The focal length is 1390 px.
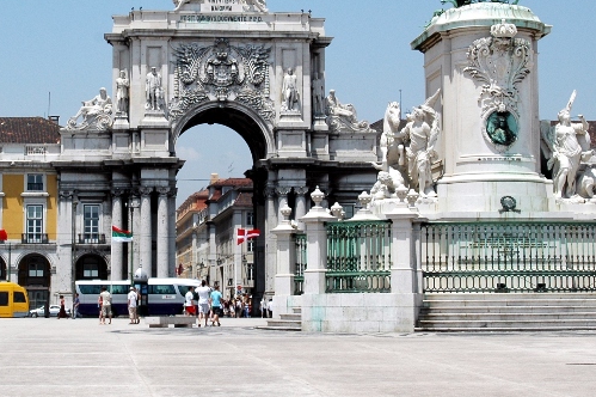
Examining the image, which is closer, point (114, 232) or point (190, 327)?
point (190, 327)

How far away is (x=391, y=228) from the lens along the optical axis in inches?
1022

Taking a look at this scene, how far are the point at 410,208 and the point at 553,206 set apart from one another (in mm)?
3171

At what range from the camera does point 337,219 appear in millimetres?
28425

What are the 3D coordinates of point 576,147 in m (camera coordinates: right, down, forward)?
(5.44, -1.00, 27.69)

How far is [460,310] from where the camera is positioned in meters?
25.8

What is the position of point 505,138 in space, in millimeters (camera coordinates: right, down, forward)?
(3947, -1156, 26800)

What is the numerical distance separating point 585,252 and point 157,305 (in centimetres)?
4664

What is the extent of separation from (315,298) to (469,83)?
5095mm

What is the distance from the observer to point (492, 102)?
1054 inches

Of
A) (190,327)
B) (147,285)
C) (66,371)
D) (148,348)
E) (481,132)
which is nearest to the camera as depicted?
(66,371)

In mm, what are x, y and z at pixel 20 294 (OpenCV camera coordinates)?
(-14455, 5041, 71995)

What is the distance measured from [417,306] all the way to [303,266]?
6.01 metres

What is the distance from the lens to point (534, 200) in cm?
2679

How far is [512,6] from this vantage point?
27.2 metres

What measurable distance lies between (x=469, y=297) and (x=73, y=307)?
181ft

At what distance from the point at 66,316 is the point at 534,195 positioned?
50.2 m

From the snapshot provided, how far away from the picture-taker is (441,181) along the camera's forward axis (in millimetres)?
27347

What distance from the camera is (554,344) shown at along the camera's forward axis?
21094 mm

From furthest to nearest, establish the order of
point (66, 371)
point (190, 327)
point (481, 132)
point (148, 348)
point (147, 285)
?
point (147, 285) → point (190, 327) → point (481, 132) → point (148, 348) → point (66, 371)

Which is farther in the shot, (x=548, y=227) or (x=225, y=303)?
(x=225, y=303)

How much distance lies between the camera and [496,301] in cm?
2607

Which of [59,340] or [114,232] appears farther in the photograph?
[114,232]
